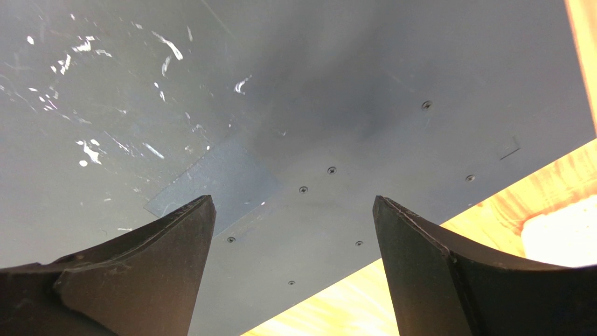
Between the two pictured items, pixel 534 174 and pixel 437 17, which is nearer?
pixel 437 17

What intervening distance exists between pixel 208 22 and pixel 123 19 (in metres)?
0.039

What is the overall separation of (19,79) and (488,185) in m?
0.287

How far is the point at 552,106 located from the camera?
181mm

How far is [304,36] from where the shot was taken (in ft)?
0.489

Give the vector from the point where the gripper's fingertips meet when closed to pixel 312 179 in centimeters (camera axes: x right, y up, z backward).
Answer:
(1.2, 0.9, -4.8)

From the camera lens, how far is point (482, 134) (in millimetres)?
188

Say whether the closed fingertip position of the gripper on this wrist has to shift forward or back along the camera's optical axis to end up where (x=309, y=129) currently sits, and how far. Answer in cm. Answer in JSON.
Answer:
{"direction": "forward", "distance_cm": 2.8}

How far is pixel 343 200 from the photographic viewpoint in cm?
20.9

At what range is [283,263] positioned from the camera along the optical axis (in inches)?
9.46

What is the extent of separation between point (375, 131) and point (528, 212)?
0.735ft

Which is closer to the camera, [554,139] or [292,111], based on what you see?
[292,111]

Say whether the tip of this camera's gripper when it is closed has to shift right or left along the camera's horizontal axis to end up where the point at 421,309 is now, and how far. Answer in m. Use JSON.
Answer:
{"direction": "right", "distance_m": 0.040}

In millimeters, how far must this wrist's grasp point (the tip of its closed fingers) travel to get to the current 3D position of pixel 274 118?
51

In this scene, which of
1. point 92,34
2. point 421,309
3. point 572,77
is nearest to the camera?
point 421,309

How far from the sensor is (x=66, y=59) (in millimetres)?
146

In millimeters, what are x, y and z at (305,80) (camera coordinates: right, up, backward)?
(6, 46, -162)

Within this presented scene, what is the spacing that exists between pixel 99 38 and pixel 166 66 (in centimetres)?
3.2

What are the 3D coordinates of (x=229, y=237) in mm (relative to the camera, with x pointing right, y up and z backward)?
(-48, -52, -220)

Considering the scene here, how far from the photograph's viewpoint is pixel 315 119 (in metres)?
0.174

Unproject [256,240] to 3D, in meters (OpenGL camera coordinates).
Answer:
(-0.029, -0.055, -0.224)

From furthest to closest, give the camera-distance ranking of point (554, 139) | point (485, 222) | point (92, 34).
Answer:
point (485, 222), point (554, 139), point (92, 34)

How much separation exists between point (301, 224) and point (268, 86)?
4.10 inches

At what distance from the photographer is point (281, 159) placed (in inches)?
7.39

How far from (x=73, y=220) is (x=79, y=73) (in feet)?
0.342

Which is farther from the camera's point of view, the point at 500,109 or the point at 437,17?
the point at 500,109

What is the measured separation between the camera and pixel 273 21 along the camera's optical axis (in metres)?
0.144
